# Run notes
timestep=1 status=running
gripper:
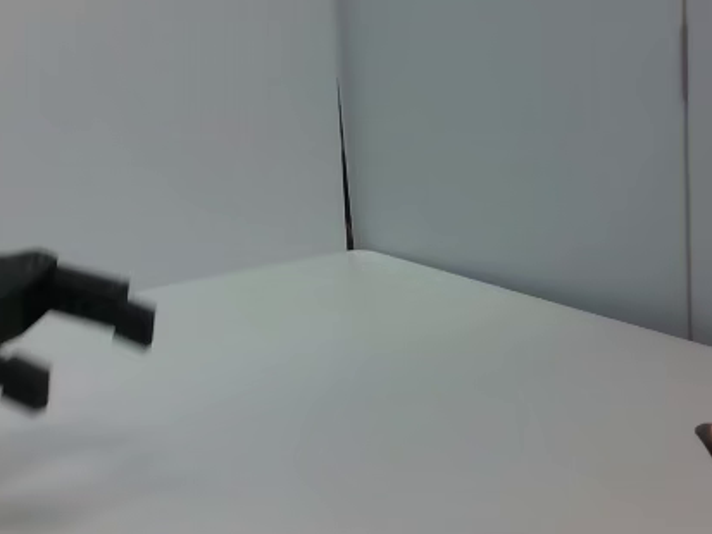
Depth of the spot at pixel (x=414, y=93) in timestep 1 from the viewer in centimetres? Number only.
88
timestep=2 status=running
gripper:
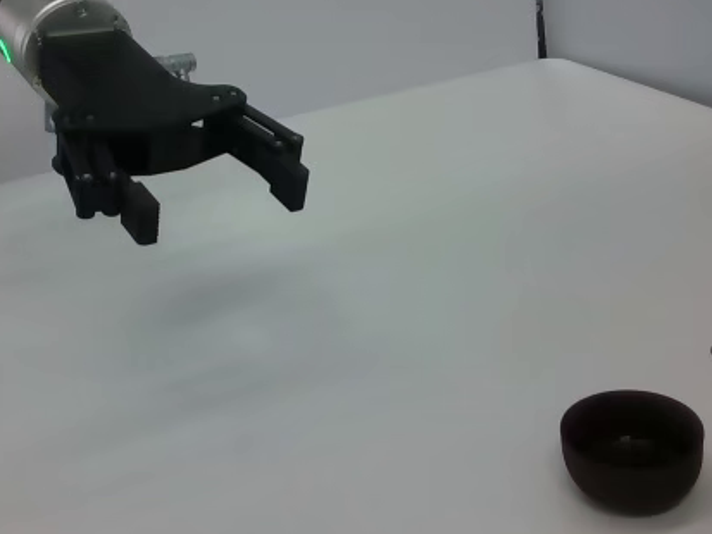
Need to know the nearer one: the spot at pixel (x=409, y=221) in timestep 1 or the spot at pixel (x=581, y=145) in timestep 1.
spot at pixel (x=581, y=145) in timestep 1
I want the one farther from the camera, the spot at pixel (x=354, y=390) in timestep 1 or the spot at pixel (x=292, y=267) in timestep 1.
spot at pixel (x=292, y=267) in timestep 1
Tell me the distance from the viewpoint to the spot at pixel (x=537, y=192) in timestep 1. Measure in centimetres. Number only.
79
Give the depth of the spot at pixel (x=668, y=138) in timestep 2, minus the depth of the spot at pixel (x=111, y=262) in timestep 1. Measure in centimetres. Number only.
-12
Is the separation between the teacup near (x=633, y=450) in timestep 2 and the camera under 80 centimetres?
Yes
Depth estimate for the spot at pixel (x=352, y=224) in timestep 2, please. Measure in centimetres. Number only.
68
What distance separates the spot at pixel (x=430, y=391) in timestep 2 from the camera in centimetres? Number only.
49
